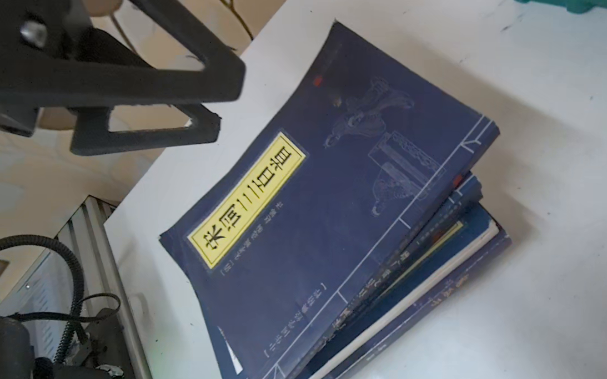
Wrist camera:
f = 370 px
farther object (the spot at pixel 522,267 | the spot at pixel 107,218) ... the spot at pixel 107,218
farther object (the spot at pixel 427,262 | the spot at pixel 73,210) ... the spot at pixel 73,210
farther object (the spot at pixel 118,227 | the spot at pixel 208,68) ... the spot at pixel 118,227
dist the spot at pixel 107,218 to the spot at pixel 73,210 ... 6.1 cm
